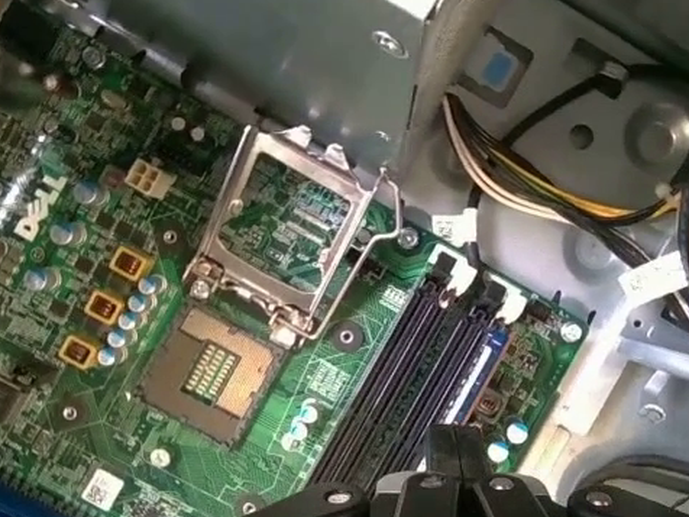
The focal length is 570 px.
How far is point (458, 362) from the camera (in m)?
0.21
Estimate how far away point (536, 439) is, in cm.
23.2
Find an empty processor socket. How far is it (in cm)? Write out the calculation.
Position in the image: (216, 367)
Edges: (161, 348), (259, 401)
Apparent span = √((259 − 161)² + (401 − 348)²) = 111 px
True span ≈ 4.1 cm
Depth = focal length × true span / apparent span = 570 × 4.1 / 111 = 21.1 cm
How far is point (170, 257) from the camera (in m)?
0.21
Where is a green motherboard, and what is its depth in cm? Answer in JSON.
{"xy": [36, 339], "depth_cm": 20.9}
